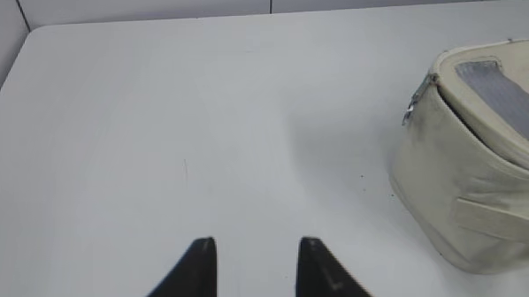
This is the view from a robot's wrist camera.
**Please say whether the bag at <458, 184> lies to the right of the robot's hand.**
Yes

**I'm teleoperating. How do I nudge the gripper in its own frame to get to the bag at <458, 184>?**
16.7 cm to the right; 7.5 cm down; 22.2 cm forward

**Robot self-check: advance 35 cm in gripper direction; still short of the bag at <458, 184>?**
No

